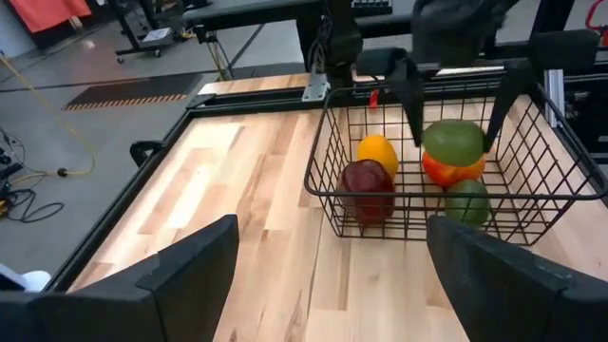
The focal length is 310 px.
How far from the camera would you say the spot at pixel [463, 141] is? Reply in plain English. Measured from the camera, the spot at pixel [463, 141] is 301 millimetres away.
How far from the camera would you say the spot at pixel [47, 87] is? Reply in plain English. Measured from the camera, the spot at pixel [47, 87] is 3722 millimetres away.
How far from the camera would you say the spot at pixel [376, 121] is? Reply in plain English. Measured from the camera, the spot at pixel [376, 121] is 606 millimetres away.
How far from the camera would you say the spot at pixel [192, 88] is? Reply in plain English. Measured from the camera, the spot at pixel [192, 88] is 3000 millimetres away.
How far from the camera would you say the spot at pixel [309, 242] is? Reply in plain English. Measured from the camera, the spot at pixel [309, 242] is 429 millimetres away.
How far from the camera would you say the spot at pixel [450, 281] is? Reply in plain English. Measured from the camera, the spot at pixel [450, 281] is 92 millimetres away.
